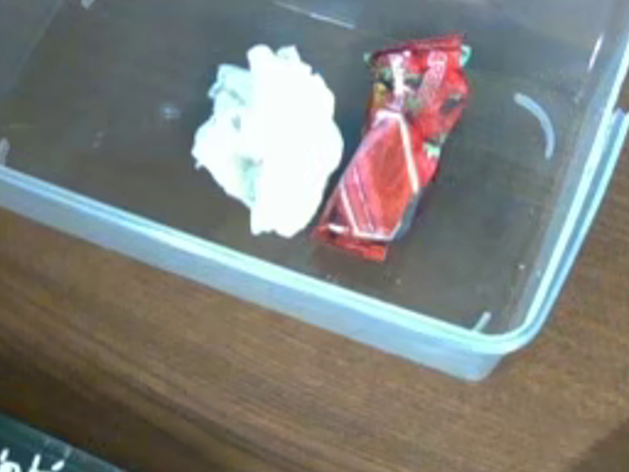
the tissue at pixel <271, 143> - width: 2.7 inches.
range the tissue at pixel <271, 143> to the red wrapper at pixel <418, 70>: 3.3 inches.
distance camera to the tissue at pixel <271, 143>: 14.7 inches.
